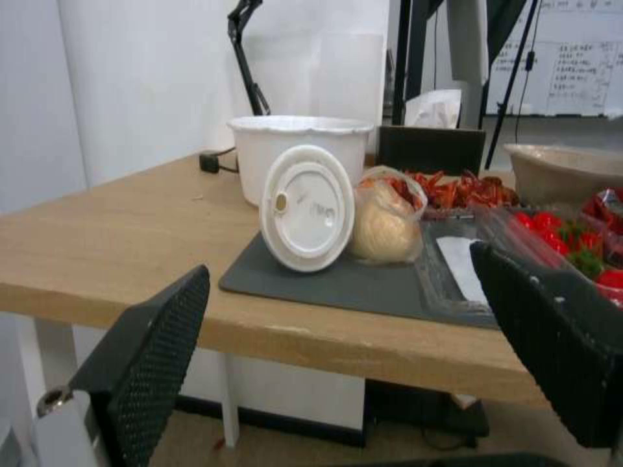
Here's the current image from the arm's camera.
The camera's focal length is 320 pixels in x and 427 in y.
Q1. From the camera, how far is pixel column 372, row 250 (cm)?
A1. Its depth is about 31.6 cm.

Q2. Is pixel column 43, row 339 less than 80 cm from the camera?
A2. yes

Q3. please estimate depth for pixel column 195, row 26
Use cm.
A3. The camera is 82.8 cm from pixel column 195, row 26.

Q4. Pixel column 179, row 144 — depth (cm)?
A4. I'd say 91.7 cm.

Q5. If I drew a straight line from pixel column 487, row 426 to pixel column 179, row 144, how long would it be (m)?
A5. Roughly 1.193 m in a straight line.

